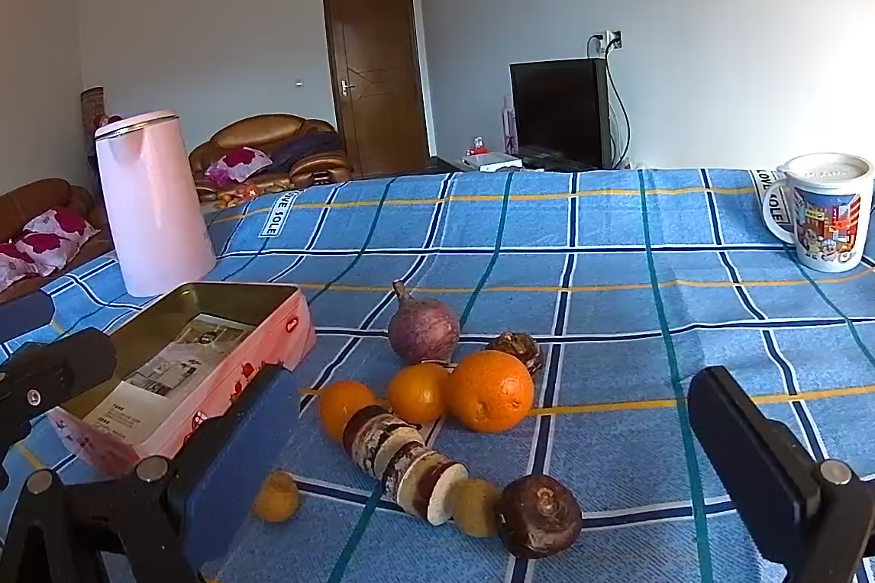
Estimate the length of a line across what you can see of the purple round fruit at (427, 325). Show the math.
Actual span ≈ 4.9 cm
Opposite edges: (389, 321), (460, 330)
Span in pixels = √((460 − 389)² + (330 − 321)²) = 72 px
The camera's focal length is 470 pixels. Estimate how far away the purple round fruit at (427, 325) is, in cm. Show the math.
Distance from the camera = focal length × actual span / span in pixels = 470 × 4.9 / 72 = 32.0 cm
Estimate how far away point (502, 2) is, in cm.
259.8
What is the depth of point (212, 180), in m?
3.184
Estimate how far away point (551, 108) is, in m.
1.987
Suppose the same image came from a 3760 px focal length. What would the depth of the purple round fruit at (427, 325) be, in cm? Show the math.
Distance from the camera = focal length × actual span / span in pixels = 3760 × 4.9 / 72 = 255.9 cm
